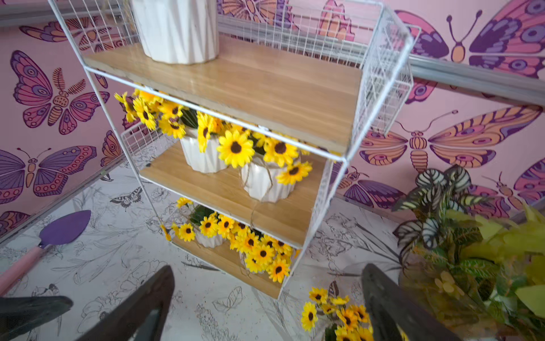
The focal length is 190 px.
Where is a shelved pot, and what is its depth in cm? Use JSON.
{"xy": [176, 25], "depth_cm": 19.5}
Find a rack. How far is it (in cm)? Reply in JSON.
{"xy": [318, 88], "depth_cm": 21.1}
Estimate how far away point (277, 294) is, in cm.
42.7
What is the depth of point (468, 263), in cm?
31.1
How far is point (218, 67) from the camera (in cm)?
22.5
